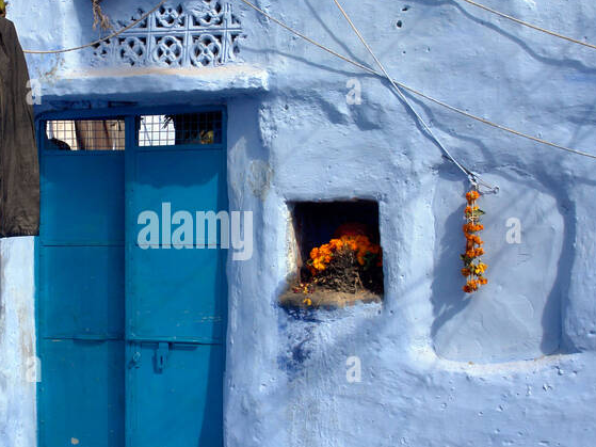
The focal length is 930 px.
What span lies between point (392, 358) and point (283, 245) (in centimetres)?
81

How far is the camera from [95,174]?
535 cm

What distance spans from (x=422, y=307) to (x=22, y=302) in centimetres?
235

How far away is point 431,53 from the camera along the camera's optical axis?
4730 millimetres

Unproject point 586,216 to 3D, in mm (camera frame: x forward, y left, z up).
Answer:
(4500, -1322, 28)

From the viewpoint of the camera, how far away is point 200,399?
203 inches

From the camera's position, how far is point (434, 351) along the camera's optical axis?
4.72 m

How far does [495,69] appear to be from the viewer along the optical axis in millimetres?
4642

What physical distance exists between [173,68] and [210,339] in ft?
4.88

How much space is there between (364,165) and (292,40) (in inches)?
29.8

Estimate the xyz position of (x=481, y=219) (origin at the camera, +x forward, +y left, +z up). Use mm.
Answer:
(4658, -877, 15)

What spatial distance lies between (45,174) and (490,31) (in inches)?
102

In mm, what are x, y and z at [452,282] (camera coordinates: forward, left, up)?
(4704, -753, -293)

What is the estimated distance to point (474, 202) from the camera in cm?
464

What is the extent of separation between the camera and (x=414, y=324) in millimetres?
4682

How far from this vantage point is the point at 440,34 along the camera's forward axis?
4729 mm

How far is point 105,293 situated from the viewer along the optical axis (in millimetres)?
5343

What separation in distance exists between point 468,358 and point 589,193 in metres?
0.96
